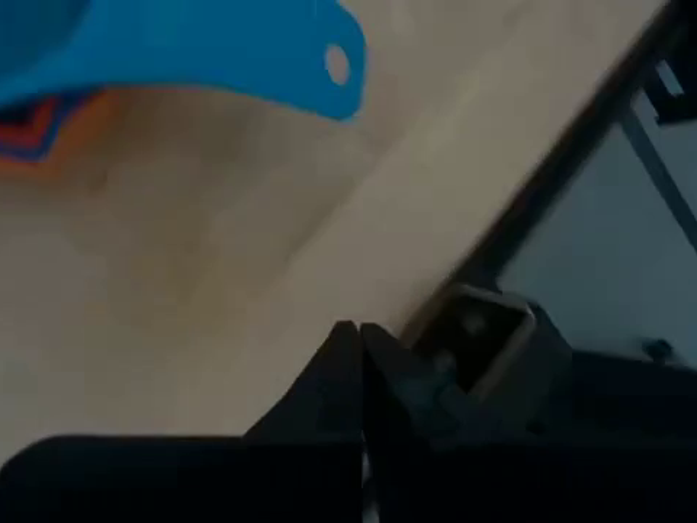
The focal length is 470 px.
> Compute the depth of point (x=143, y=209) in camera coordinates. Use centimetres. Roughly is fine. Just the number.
15
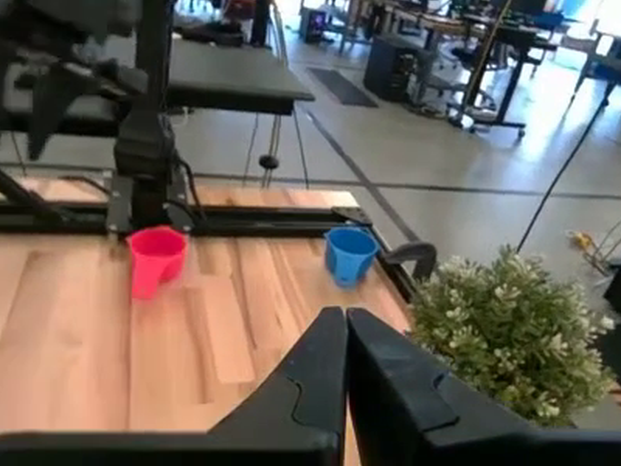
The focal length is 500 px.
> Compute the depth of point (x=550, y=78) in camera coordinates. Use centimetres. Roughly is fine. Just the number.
568
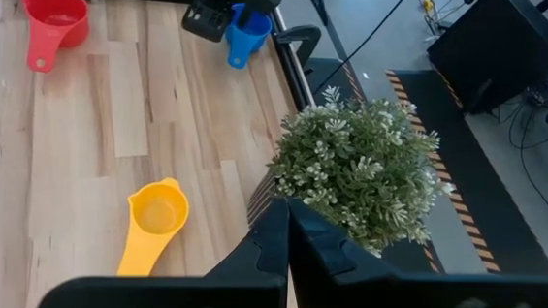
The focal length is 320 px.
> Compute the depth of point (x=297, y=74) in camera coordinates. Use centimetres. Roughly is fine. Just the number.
58
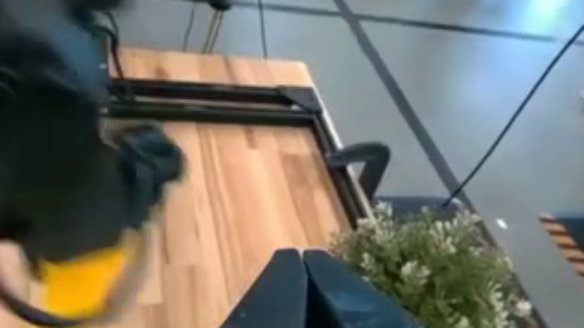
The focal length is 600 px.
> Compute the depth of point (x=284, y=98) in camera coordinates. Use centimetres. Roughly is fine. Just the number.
94
